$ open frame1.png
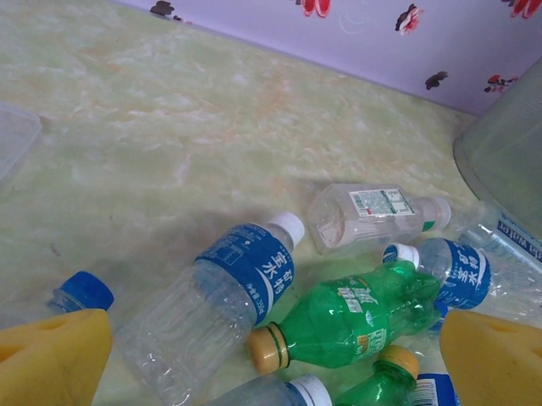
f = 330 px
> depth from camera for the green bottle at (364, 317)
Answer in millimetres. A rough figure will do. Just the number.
234
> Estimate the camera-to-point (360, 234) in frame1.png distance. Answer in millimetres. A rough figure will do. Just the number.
293
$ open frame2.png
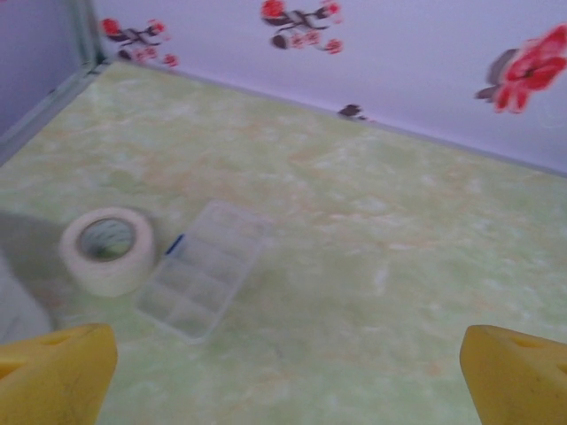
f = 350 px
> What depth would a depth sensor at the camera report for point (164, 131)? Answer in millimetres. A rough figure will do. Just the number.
417
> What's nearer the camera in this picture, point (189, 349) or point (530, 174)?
point (189, 349)
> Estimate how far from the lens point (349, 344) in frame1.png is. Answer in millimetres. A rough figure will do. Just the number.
229
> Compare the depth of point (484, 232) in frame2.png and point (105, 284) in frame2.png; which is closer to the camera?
point (105, 284) in frame2.png
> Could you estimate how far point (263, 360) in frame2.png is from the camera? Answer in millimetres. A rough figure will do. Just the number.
270
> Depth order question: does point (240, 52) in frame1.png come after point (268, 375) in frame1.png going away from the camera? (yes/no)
Yes
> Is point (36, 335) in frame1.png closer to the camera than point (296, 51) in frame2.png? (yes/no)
Yes
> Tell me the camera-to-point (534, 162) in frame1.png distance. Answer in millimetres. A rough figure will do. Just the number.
417
